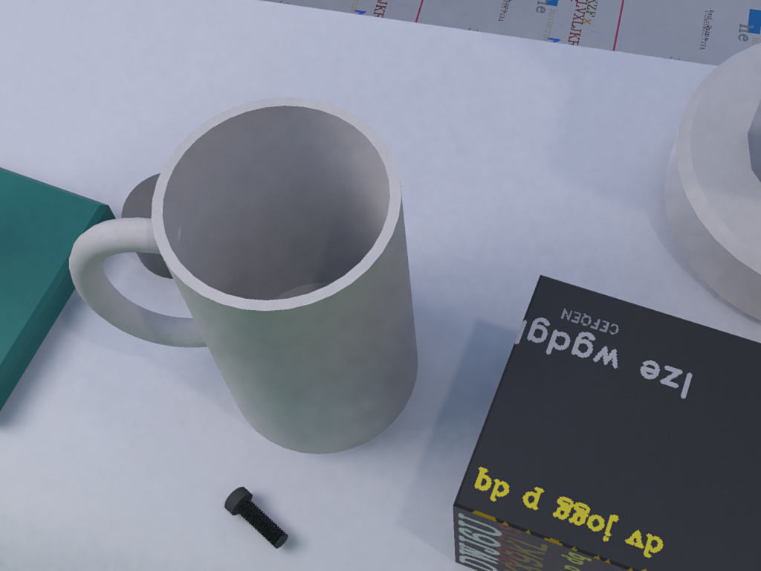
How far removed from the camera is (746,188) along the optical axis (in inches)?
14.59

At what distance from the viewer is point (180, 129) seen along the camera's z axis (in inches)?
17.42

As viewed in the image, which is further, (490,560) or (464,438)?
(464,438)

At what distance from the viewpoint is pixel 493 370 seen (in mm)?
384

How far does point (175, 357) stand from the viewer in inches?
15.55

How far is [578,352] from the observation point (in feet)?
1.034

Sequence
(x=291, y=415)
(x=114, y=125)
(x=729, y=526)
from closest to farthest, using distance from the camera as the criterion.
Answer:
1. (x=729, y=526)
2. (x=291, y=415)
3. (x=114, y=125)

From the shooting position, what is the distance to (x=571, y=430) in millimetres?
304

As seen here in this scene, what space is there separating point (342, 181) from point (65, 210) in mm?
130

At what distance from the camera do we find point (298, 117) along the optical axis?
1.023 feet

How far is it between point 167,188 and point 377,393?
9.6cm

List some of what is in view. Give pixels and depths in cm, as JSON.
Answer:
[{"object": "bolt", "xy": [255, 516], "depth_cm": 35.8}]

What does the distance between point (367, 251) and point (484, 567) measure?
0.109 meters

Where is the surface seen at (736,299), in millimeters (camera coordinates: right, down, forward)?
(124, 5, 380)

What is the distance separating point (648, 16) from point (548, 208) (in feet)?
3.585

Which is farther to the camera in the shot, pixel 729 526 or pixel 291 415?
pixel 291 415

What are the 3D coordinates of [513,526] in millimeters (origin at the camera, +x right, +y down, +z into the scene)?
(36, 65, 294)

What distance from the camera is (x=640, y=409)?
0.306 meters
